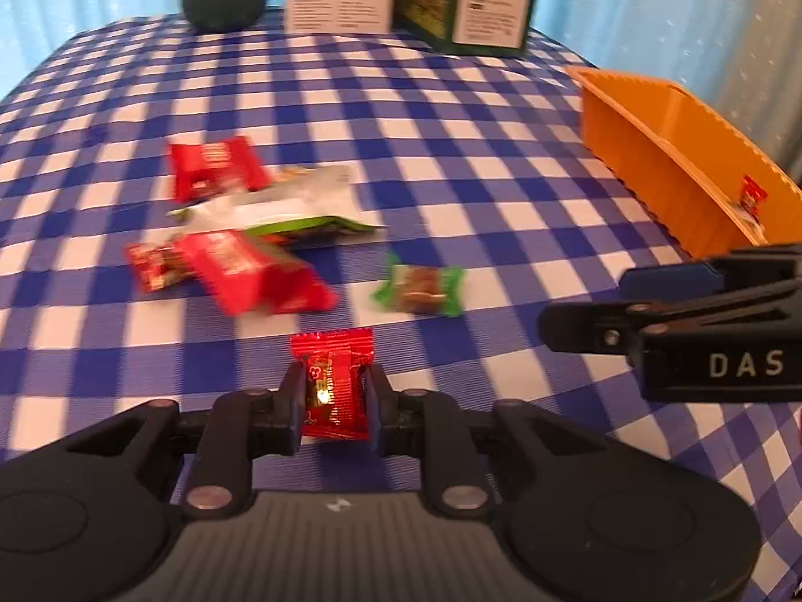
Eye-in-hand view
| the green candy located at [418, 288] breadth | 2.4 cm. |
| longest extent of the green candy located at [418, 288] | 4.1 cm. |
| farther of the small red candy located at [335, 388] and the white-green packet | The white-green packet. |
